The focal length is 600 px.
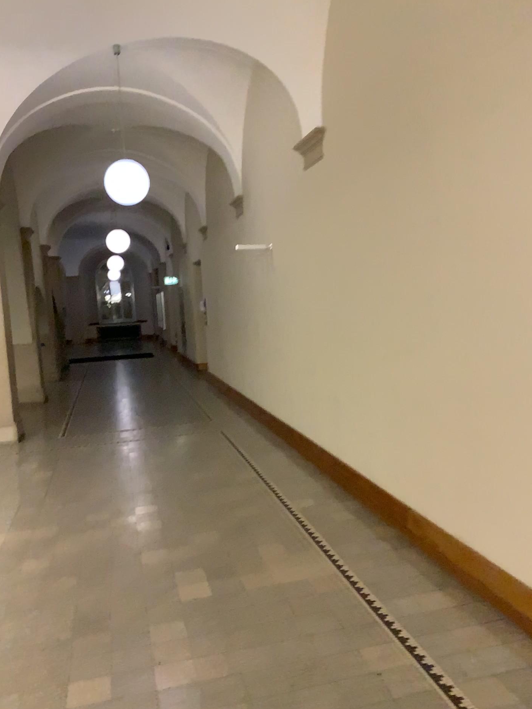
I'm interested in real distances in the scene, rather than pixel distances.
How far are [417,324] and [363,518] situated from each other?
5.72ft

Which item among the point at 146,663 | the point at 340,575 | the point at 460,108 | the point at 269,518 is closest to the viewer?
the point at 146,663

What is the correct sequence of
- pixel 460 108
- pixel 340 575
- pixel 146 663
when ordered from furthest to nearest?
pixel 340 575
pixel 460 108
pixel 146 663

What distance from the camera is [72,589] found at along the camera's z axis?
3.81 meters

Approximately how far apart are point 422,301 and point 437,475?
1.14 metres

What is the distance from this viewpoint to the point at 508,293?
10.2 feet

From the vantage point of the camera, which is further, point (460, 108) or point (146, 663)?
point (460, 108)

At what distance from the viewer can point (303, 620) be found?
131 inches

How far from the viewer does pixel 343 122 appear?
4840 mm

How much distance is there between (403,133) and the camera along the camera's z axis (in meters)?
4.02

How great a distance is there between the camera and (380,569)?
387 centimetres

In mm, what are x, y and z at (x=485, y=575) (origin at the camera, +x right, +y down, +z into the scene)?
(1230, 1235, 3396)

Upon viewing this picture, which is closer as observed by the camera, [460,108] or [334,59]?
[460,108]

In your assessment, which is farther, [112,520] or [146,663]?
[112,520]

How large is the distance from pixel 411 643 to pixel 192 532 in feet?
6.71

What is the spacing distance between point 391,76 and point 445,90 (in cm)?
75

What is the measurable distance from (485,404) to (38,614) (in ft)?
9.28

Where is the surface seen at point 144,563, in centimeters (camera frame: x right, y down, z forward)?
(-83, 142, 412)

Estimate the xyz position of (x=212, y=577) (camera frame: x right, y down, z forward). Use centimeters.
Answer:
(-34, 143, 388)

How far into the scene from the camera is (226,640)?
3.16 meters

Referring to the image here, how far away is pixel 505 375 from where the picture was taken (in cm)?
319

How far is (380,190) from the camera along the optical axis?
14.4 feet

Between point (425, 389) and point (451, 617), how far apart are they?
1.40 meters
